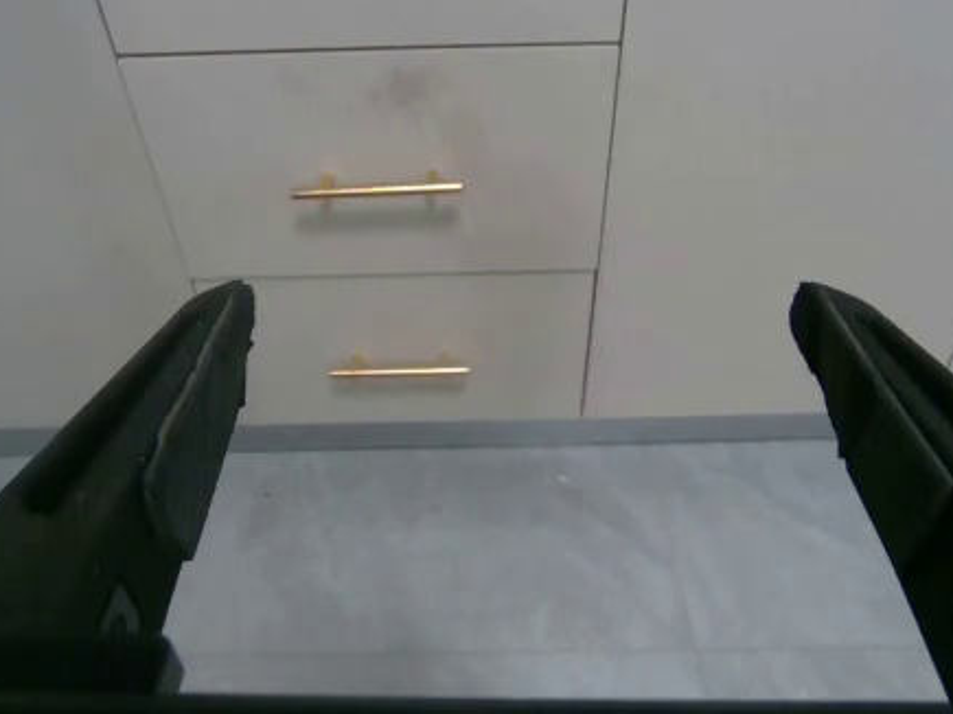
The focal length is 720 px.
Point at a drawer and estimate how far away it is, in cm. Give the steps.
Pixel: (489, 114)
Edges: (156, 167), (605, 157)
Apparent size = √((605 - 156)² + (167 - 157)²) = 449 px
Real size ≈ 40.5 cm
Depth = focal length × real size / apparent size = 720 × 40.5 / 449 = 64.9 cm
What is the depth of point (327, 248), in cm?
70.9
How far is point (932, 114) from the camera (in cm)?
62.0
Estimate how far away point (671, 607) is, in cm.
73.6
